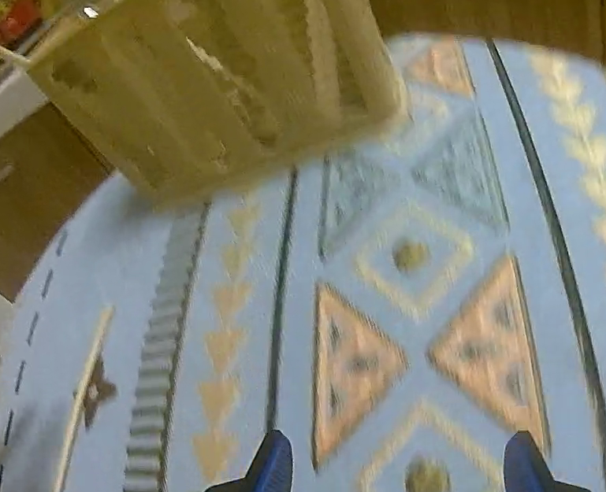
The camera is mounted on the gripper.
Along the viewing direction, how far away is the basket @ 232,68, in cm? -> 24.3
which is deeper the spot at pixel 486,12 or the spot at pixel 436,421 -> spot at pixel 486,12
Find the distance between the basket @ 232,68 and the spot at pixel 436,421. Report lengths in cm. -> 19.7
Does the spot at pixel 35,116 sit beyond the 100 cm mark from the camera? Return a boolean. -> False
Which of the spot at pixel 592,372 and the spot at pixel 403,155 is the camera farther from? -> spot at pixel 403,155
